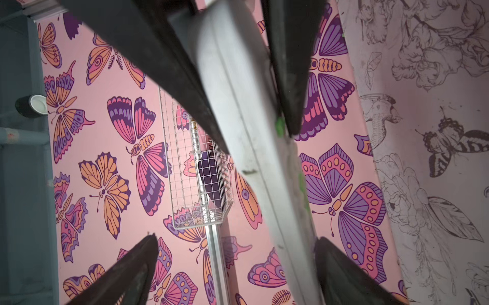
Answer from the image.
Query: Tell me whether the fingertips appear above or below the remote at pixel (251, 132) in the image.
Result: The fingertips appear below the remote at pixel (251, 132) in the image.
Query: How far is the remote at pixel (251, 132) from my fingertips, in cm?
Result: About 6.9 cm from the remote at pixel (251, 132).
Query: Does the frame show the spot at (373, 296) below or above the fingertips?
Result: The spot at (373, 296) appears below the fingertips in the frame.
